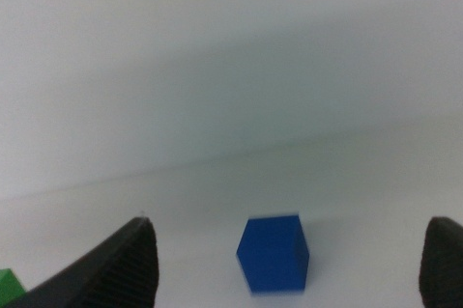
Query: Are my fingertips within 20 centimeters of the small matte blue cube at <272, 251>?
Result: Nope
